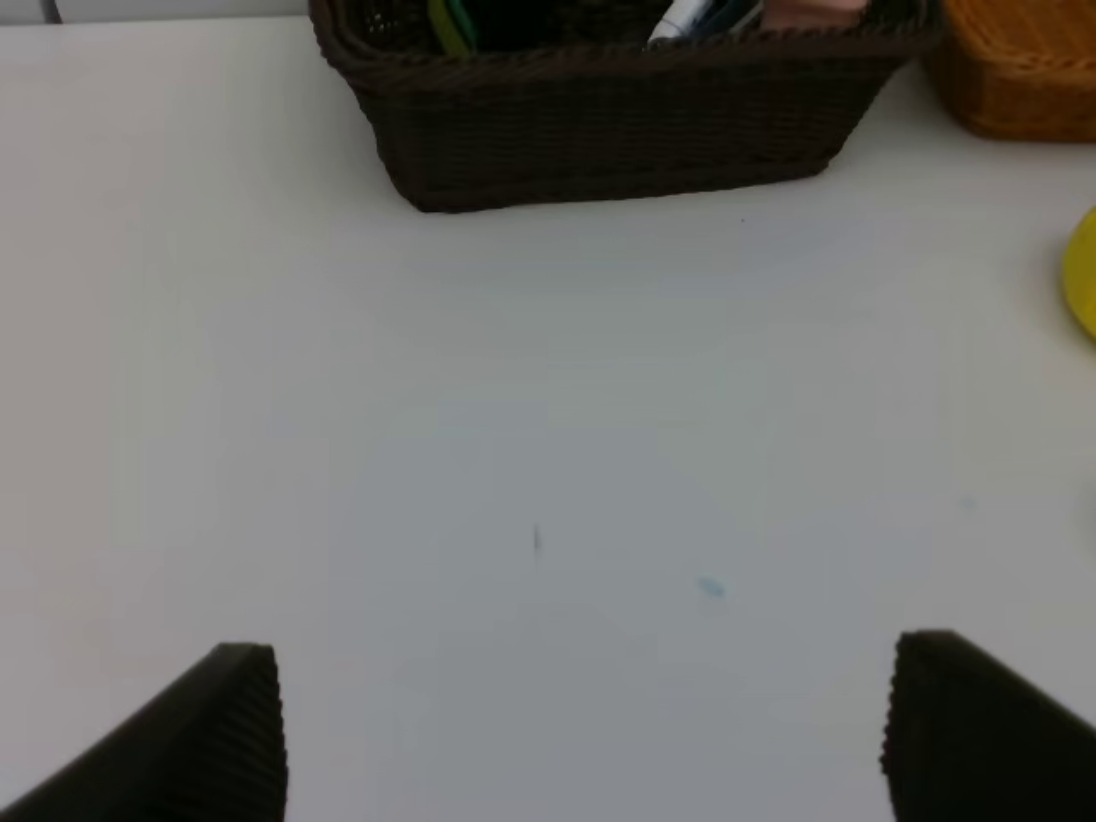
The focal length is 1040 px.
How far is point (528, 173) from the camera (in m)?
0.527
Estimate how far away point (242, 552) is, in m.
0.414
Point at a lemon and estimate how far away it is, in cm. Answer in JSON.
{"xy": [1079, 269], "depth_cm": 51.7}
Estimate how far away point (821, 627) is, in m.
0.410
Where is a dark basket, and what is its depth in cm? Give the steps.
Location: (595, 115)
Endpoints: (362, 106), (867, 106)
Size in pixels = 867 - 362 = 505 px
Physical size ≈ 25.1 cm
Distance from the camera = focal length × physical size / size in pixels = 1040 × 25.1 / 505 = 51.7 cm
